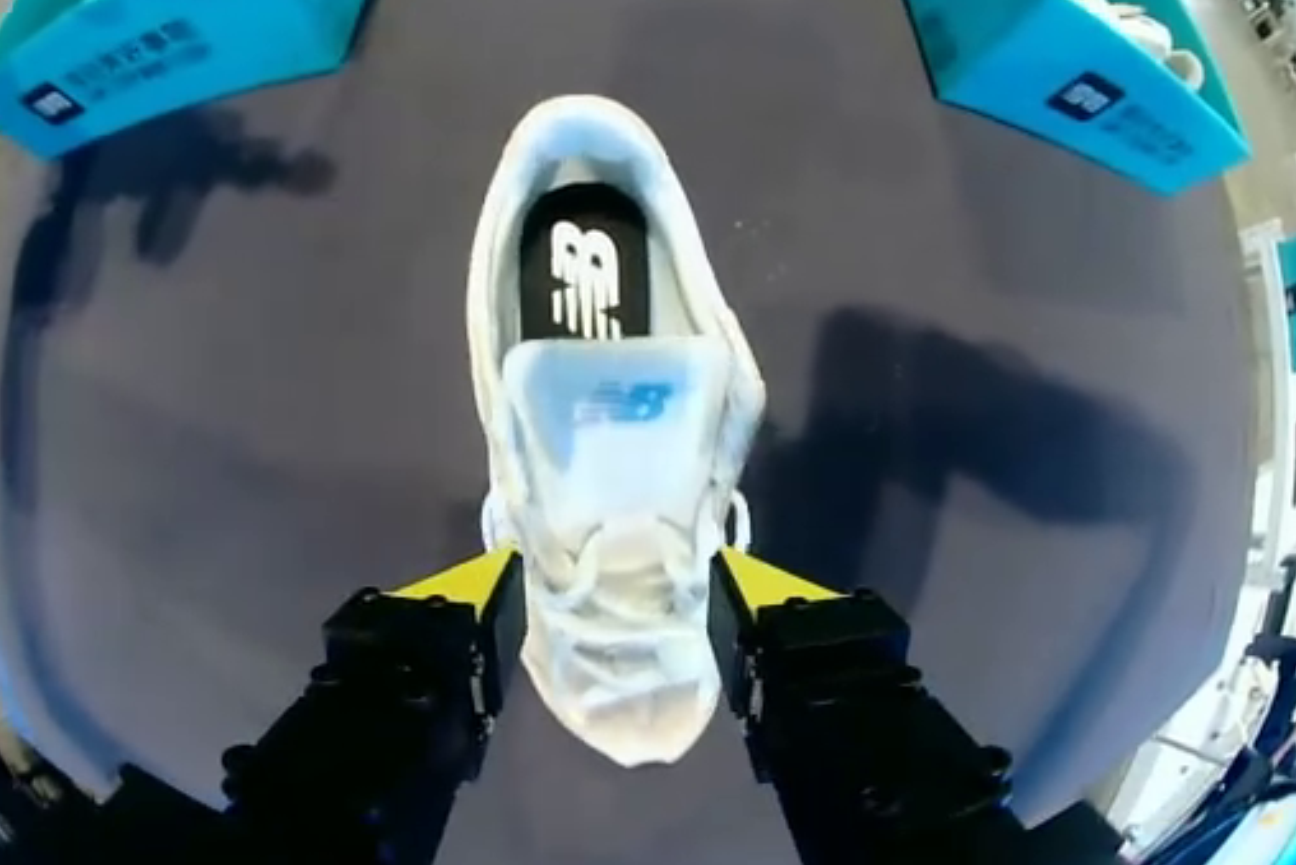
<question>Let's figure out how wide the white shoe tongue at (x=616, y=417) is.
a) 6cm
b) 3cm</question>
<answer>a) 6cm</answer>
